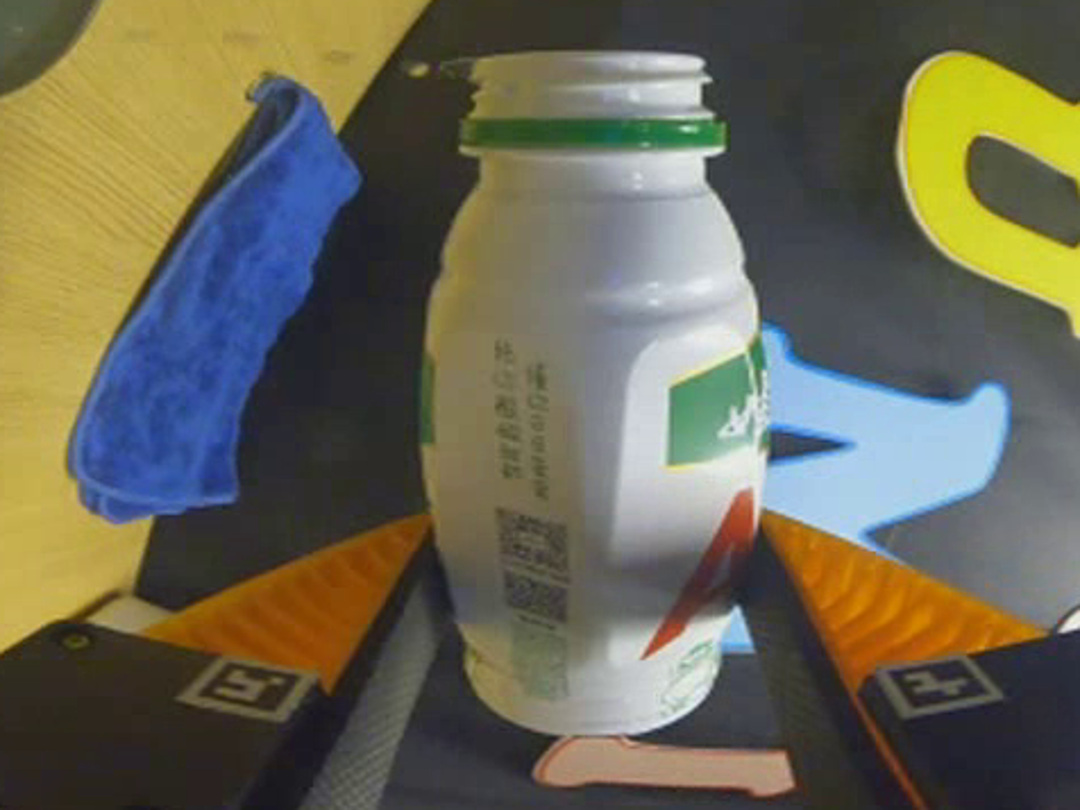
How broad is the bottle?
roughly 51 millimeters
